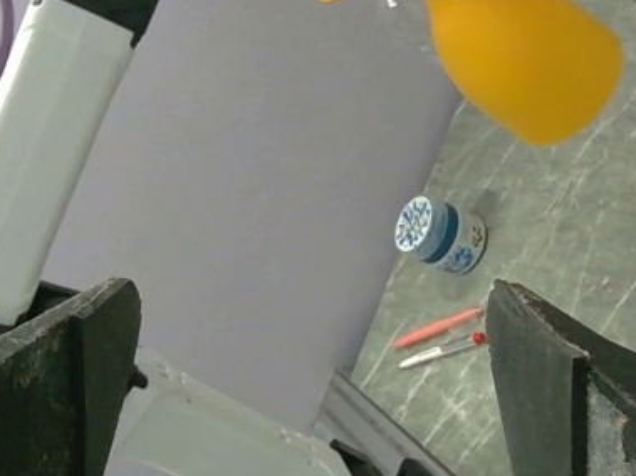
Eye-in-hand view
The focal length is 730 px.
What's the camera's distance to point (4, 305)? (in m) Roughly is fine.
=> approx. 0.40 m
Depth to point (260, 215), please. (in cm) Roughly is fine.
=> approx. 82 cm
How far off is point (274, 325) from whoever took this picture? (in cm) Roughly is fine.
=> approx. 85 cm
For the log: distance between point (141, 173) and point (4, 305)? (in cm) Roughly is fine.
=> approx. 37 cm
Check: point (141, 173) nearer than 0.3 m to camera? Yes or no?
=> no
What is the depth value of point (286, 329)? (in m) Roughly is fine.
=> approx. 0.86 m
